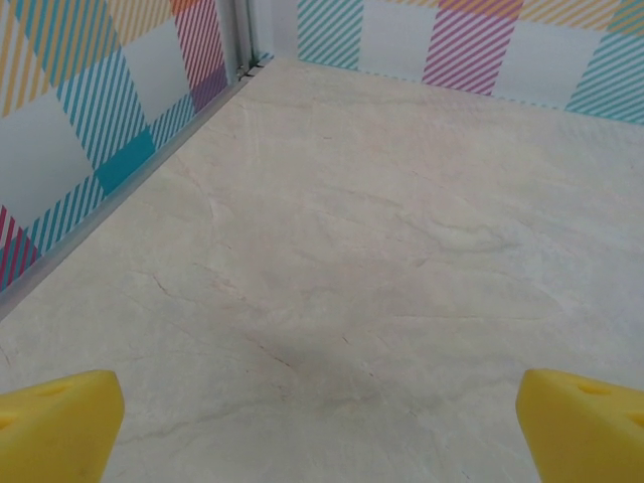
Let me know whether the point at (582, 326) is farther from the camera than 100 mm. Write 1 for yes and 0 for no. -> 1
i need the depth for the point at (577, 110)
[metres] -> about 0.465 m
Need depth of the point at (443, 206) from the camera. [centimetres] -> about 34.4 cm
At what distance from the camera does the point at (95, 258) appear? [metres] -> about 0.301 m
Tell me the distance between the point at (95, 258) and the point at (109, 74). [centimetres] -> about 19.0 cm
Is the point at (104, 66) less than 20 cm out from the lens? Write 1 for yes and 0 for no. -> 0
